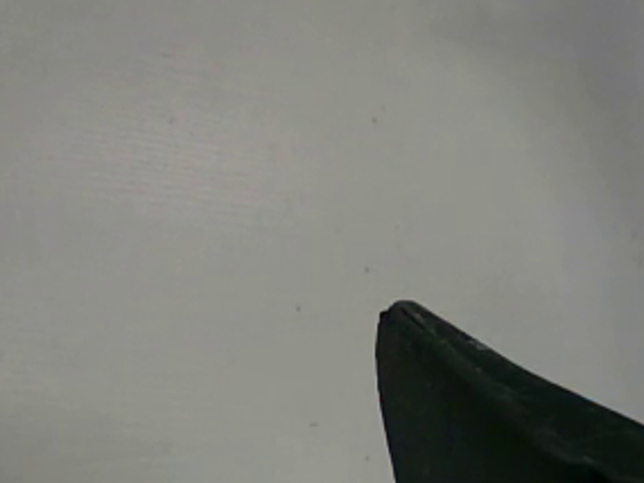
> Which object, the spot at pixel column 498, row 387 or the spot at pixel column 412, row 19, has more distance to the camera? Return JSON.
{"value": "spot at pixel column 412, row 19"}
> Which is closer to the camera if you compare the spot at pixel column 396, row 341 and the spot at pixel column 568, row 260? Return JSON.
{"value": "spot at pixel column 396, row 341"}
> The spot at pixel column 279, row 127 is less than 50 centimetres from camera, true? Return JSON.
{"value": true}
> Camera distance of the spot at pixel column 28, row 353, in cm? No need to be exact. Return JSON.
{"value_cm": 33}
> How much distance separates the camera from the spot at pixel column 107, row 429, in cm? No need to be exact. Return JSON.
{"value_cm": 35}
